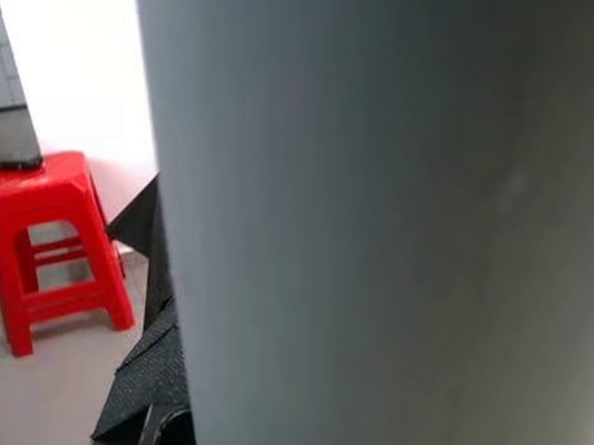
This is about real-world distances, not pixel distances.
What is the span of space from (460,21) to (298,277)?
2.6 centimetres

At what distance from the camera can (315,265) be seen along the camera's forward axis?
0.158 ft

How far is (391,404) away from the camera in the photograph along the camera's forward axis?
5.3cm

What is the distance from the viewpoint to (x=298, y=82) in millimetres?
42

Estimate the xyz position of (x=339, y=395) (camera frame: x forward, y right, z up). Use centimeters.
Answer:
(5.4, 0.4, -1.8)

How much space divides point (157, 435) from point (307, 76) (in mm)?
47

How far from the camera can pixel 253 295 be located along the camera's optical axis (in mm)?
52

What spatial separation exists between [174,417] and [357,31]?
51 millimetres

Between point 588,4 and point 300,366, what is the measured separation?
0.132ft

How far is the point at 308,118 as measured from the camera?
0.141ft

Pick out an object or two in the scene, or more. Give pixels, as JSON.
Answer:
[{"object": "red stool", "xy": [51, 247]}]

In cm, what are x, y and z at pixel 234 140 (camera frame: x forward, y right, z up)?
(4.7, -0.6, 0.7)

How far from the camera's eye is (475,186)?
0.042 m

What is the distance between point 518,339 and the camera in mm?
49

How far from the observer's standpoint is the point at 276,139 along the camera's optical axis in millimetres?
45
